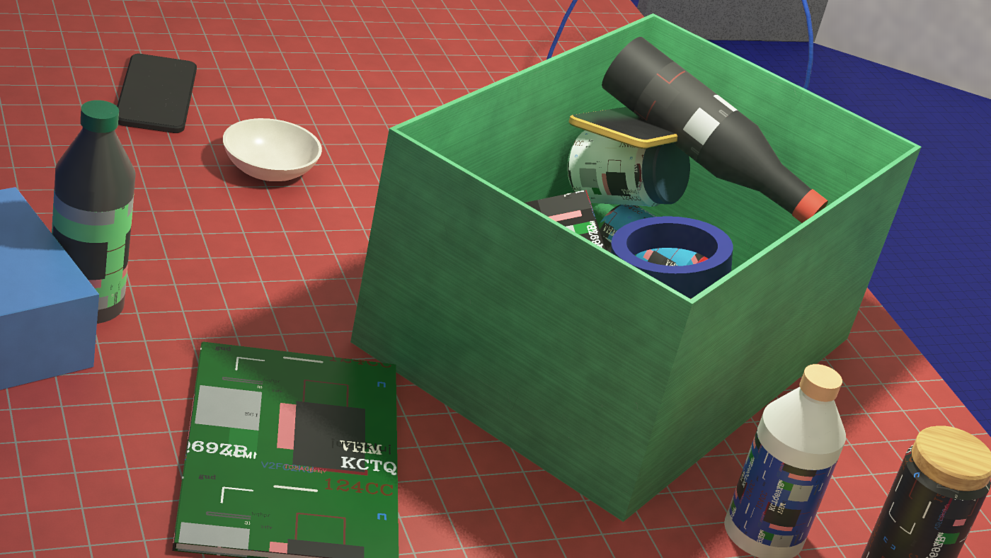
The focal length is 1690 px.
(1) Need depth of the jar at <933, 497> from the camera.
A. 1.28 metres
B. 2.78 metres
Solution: A. 1.28 metres
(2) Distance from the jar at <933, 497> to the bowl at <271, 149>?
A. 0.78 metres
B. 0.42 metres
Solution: A. 0.78 metres
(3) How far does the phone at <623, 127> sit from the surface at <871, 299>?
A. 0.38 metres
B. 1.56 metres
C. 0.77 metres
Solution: A. 0.38 metres
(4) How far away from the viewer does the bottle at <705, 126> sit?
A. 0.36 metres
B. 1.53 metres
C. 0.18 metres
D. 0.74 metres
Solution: B. 1.53 metres
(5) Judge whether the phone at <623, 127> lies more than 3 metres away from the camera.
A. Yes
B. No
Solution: B. No
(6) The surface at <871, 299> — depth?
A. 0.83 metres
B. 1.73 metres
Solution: B. 1.73 metres
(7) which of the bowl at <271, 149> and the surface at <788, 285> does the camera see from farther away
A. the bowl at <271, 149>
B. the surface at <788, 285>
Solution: A. the bowl at <271, 149>
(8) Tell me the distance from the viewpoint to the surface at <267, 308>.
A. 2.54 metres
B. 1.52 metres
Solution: B. 1.52 metres
